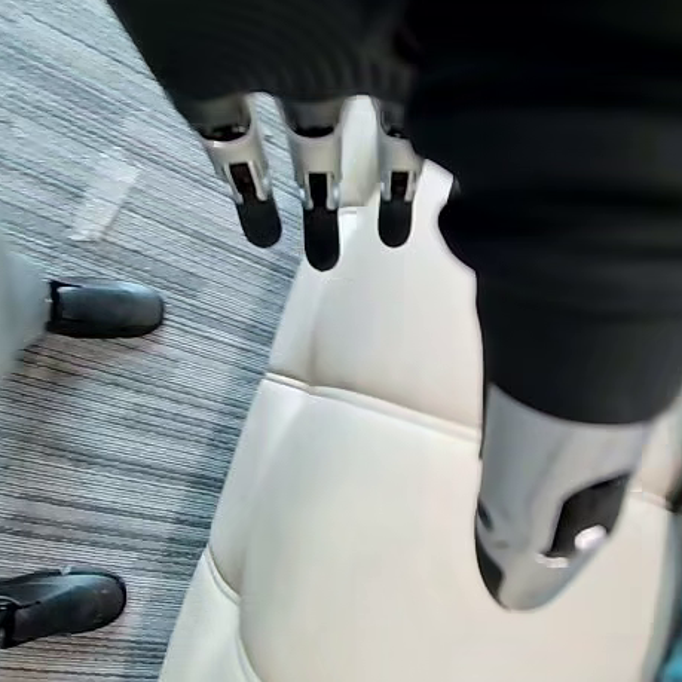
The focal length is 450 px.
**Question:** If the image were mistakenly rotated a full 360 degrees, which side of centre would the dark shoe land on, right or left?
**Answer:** Left.

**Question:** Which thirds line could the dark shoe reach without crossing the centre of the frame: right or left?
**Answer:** Left.

